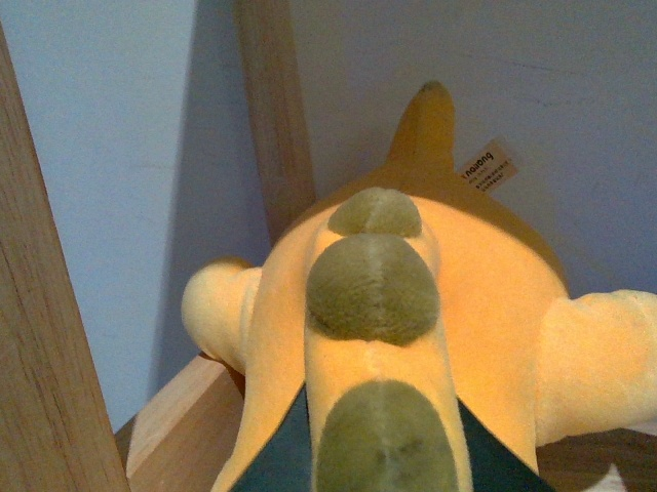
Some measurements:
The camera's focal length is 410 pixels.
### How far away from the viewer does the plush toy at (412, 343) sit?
around 68 mm

